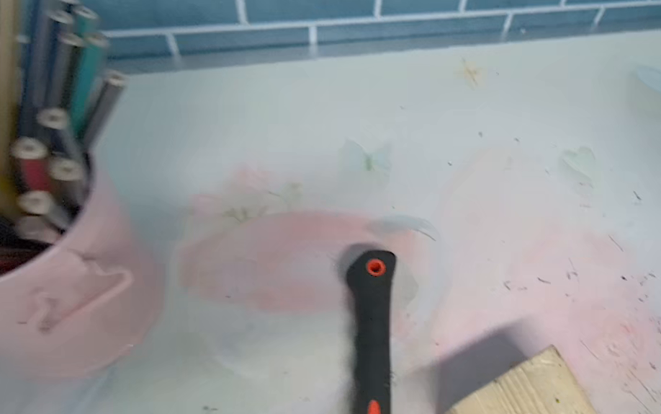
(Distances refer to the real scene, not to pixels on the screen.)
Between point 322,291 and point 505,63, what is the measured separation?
11.21 inches

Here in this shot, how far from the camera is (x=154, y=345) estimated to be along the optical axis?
32.9 centimetres

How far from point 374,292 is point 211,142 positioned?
0.573 feet

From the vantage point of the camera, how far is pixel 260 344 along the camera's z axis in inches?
12.97

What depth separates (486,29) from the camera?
0.517 meters

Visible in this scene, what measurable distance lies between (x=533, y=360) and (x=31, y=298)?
0.259 m

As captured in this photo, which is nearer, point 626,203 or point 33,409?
point 33,409

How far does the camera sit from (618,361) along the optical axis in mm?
316

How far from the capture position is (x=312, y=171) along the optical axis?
39.3 cm

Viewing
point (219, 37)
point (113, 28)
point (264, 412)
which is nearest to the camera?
point (264, 412)

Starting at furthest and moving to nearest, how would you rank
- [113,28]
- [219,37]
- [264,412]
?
[219,37]
[113,28]
[264,412]

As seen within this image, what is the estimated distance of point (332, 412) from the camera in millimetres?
308

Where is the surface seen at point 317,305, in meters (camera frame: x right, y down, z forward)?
(-0.005, 0.063, 0.341)

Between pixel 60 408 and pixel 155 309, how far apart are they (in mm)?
65

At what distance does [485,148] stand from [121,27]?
30.5cm

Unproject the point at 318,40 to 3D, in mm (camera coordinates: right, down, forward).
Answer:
(-8, -149, 477)

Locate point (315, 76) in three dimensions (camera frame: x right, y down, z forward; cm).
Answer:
(-0.9, -10.8, 44.3)

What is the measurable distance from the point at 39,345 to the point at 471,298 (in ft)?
0.820

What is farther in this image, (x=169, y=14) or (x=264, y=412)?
(x=169, y=14)

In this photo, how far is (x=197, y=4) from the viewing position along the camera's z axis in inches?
16.42

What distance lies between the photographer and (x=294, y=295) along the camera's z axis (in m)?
0.345

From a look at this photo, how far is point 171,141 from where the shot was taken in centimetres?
40.5

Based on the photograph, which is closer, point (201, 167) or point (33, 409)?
point (33, 409)
